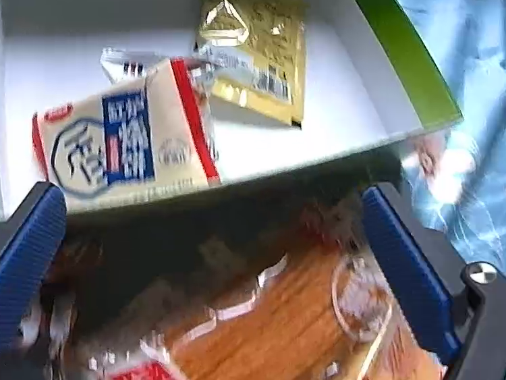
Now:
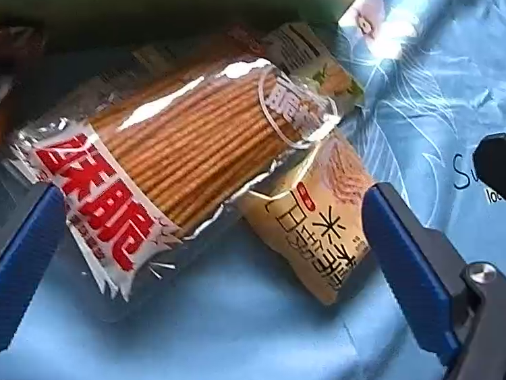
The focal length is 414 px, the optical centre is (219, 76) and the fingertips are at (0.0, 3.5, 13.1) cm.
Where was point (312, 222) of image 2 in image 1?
out of view
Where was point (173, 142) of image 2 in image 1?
[249, 362]
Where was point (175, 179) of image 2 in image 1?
out of view
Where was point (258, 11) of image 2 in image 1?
[327, 177]
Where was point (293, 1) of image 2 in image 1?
[364, 166]
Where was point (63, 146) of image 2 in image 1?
[138, 373]
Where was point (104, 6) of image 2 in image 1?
[170, 213]
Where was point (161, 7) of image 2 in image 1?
[230, 200]
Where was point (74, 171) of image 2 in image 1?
out of view
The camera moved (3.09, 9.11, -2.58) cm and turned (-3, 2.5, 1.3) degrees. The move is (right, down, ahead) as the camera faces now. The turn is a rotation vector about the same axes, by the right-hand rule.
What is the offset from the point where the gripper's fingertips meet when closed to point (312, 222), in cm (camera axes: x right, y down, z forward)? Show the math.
Same point in image 1: out of view, so can't triangulate
Depth by eye ≈ 19.2 cm
Right of the camera ≈ 4.6 cm
Down from the camera ≈ 7.2 cm
Offset = (right, down, depth) - fingertips = (4.6, 7.2, 19.2) - (0.0, 3.5, 13.1) = (4.6, 3.7, 6.1) cm
Would the fingertips close on that exact spot? no
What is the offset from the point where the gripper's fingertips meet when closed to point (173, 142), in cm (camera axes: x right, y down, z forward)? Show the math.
Same point in image 1: (249, 362)
Lens distortion: too large to triangulate
Depth by eye ≈ 18.8 cm
Right of the camera = (x - centre x) × depth / focal length = (173 - 219) × 18.8 / 414 = -2.1 cm
Down from the camera = (y - centre y) × depth / focal length = (142 - 76) × 18.8 / 414 = 3.0 cm
Offset = (right, down, depth) - fingertips = (-2.1, 3.0, 18.8) - (0.0, 3.5, 13.1) = (-2.1, -0.5, 5.7) cm
Would the fingertips close on that exact spot? no
